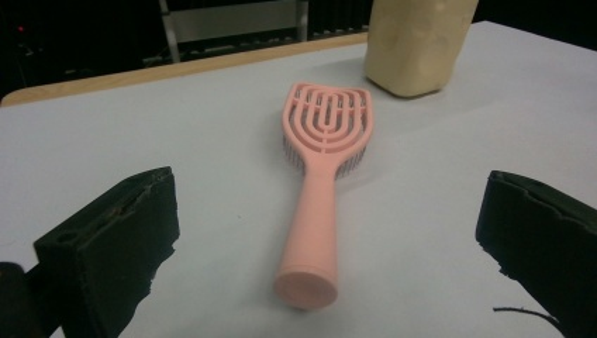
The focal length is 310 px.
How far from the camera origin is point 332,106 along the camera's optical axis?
26.3cm

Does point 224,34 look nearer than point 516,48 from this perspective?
No

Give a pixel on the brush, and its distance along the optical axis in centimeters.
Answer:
(318, 204), 18.0 centimeters

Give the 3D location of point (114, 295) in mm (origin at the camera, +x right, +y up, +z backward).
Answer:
(-38, -26, -63)

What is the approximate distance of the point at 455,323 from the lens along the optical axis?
0.519ft

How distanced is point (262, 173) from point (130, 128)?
145 mm

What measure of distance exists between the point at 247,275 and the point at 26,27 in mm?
1901

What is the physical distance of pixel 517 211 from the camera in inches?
2.99

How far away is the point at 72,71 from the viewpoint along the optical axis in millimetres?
1604

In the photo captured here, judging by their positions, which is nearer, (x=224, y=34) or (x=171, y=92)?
(x=171, y=92)

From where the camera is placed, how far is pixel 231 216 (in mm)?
209

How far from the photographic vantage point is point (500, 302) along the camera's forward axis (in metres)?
0.17

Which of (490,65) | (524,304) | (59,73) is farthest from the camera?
(59,73)

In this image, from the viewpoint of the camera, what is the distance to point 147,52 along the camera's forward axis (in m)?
1.57

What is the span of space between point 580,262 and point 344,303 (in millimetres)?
120

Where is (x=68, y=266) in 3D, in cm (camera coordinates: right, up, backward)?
(-4.2, -1.8, -5.5)

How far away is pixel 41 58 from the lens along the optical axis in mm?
1351

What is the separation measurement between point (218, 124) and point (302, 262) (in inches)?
7.66
